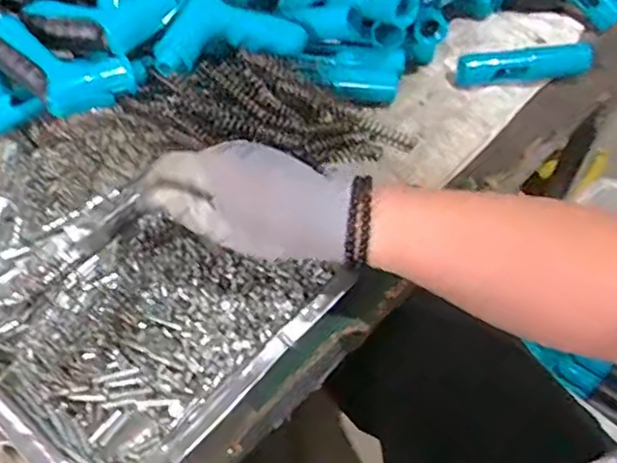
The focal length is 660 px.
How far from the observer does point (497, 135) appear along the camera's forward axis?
59.6 cm

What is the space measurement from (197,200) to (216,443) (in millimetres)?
156

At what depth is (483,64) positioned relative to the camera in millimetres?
630

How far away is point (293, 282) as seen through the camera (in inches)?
18.98

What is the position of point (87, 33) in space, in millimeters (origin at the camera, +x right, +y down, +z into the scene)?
(-188, -168, 555)

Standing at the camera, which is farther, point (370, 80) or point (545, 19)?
point (545, 19)

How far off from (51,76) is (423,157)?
1.051 ft

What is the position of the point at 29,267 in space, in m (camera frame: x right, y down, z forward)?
(-0.199, 0.026, 0.461)

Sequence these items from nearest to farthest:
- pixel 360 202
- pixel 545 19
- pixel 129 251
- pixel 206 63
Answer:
pixel 360 202, pixel 129 251, pixel 206 63, pixel 545 19

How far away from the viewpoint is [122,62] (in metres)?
0.56

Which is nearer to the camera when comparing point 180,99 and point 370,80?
point 180,99

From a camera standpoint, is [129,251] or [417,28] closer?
[129,251]

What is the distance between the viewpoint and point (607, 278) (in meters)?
0.41

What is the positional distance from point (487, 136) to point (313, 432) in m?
0.57

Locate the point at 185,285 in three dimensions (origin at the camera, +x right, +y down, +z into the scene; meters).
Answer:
(-0.091, 0.040, 0.484)

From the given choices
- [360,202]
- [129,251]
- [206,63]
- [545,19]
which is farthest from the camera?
[545,19]

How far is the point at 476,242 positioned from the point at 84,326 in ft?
0.88

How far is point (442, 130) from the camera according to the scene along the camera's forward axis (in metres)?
0.61

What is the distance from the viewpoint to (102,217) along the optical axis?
0.50 m

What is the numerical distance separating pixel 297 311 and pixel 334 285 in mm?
32

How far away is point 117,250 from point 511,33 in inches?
17.83

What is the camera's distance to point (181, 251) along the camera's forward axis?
49.9 cm

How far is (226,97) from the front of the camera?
1.768ft
